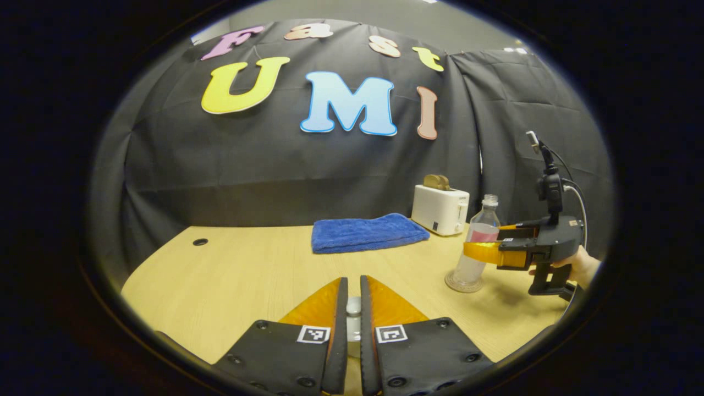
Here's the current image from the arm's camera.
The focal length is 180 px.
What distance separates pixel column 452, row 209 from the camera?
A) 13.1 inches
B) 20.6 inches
B) 20.6 inches
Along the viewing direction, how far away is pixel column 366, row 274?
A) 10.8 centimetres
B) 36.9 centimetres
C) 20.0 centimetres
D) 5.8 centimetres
B) 36.9 centimetres
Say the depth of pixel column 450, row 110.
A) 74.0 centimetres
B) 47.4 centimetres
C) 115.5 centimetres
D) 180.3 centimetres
A) 74.0 centimetres
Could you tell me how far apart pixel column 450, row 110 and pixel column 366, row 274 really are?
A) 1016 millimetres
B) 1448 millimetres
A) 1016 millimetres
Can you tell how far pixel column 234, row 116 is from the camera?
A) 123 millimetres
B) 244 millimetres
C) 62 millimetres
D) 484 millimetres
D) 484 millimetres
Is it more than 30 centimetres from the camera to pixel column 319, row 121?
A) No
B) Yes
B) Yes
